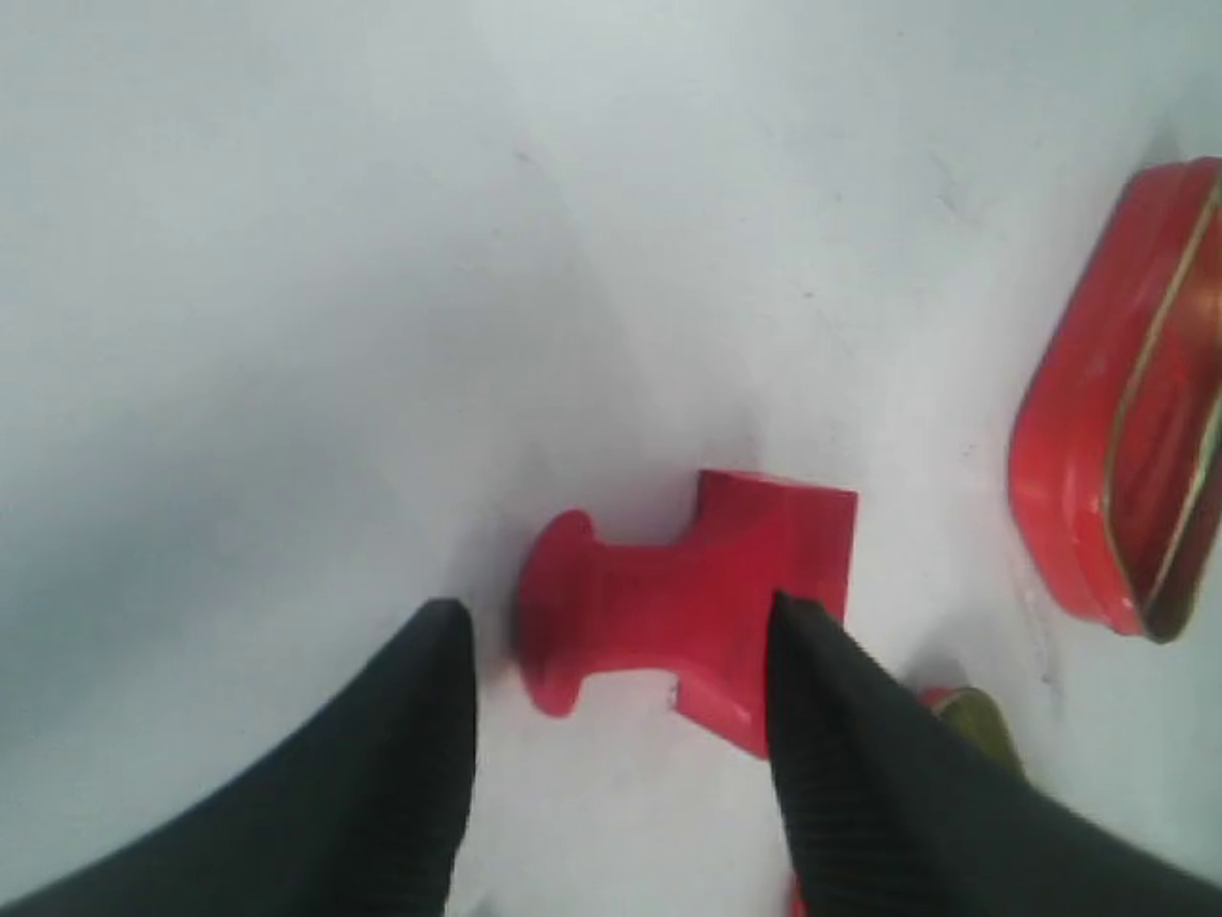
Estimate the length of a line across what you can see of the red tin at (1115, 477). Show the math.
Real size ≈ 11.4 cm
Endpoints: (1115, 209), (1115, 629)
Size in the image = 629 − 209 = 420 px
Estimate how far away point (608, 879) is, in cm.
15.6
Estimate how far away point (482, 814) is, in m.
0.138
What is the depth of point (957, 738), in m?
0.085
